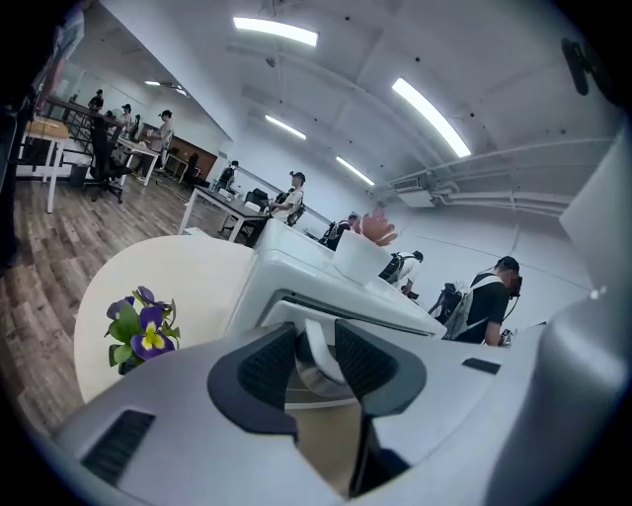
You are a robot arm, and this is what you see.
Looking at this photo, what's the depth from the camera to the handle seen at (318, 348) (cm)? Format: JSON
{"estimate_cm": 10.0}
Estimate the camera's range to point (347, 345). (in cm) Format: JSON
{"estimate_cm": 9.2}
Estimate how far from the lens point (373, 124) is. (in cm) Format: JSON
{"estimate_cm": 238.2}
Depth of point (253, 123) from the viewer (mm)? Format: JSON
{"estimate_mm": 3787}
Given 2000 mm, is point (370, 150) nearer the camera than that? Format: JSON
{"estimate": false}
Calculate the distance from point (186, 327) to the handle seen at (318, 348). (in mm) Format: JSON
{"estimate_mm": 313}
